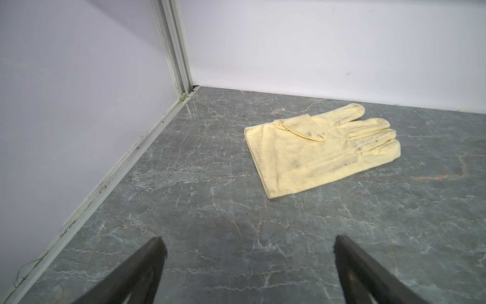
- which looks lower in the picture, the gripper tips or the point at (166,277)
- the point at (166,277)
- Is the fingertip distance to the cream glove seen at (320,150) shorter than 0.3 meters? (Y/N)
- Y
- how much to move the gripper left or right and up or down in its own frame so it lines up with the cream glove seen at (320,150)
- right: 0.121 meters and down: 0.034 meters
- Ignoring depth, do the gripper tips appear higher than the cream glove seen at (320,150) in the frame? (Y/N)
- N
